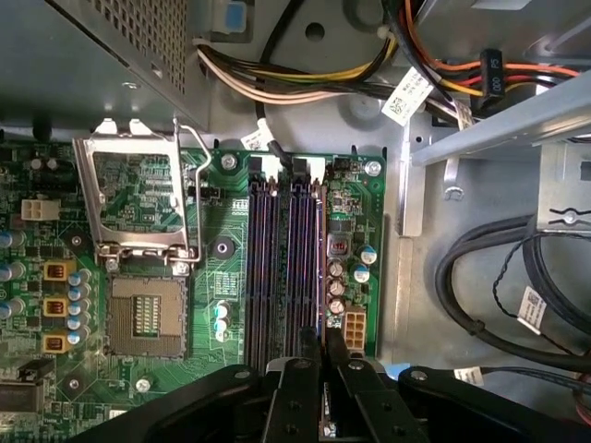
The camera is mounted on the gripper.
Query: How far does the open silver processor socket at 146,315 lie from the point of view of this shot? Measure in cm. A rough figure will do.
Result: 19
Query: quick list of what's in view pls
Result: green circuit board, CPU socket, memory slots, cables, metal case, black gripper
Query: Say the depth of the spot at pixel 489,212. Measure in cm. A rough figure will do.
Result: 20
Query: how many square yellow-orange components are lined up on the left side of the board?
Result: three
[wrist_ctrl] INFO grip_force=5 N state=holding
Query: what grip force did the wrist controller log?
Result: 5 N
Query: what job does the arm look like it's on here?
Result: It seems to be working on the inside of an open desktop computer, near the memory slots.
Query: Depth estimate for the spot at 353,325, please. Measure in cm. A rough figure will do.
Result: 18
